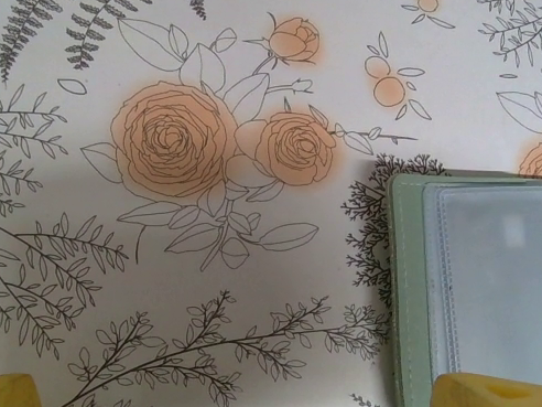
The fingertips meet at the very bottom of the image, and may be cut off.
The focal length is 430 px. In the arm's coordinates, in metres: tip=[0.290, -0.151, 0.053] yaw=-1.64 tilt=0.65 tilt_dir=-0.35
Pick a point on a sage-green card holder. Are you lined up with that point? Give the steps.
Sage-green card holder: at (492, 252)
Spot straight below the gripper: (223, 367)
Gap right in the image ≈ 0.092 m
Gap up in the image ≈ 0.034 m
Image right, in the arm's axes = (cos(yaw), sin(yaw)) = (cos(-1.64), sin(-1.64)) = (-0.069, -0.998)
Image up, in the arm's axes = (-sin(yaw), cos(yaw)) = (0.998, -0.069)
Move = gap right × image right + gap up × image up = 0.092 × (-0.069, -0.998) + 0.034 × (0.998, -0.069) = (0.028, -0.094) m
New position = tip + move = (0.290, -0.151) + (0.028, -0.094) = (0.318, -0.245) m
Length of the move = √(0.028² + (-0.094)²) = 0.098 m
Lined up (within 0.02 m)? 0.098 ≥ 0.02, so no
